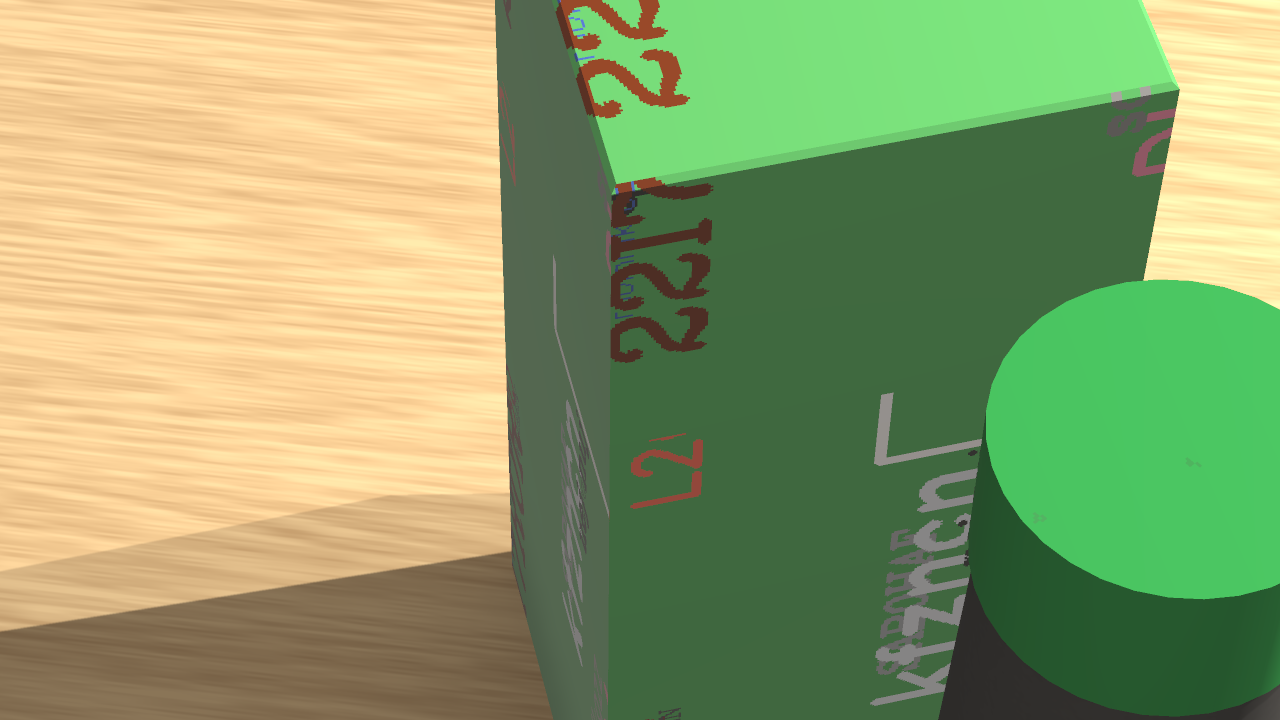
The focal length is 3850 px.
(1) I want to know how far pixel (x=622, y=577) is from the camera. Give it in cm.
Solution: 52.8 cm
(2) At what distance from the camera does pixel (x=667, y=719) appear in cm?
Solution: 56.1 cm
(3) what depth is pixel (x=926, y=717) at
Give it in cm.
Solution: 58.0 cm
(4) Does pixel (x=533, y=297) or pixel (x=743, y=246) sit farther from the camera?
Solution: pixel (x=533, y=297)
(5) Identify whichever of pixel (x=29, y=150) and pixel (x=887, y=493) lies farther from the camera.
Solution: pixel (x=29, y=150)
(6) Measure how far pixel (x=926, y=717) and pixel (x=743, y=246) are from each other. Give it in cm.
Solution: 13.0 cm
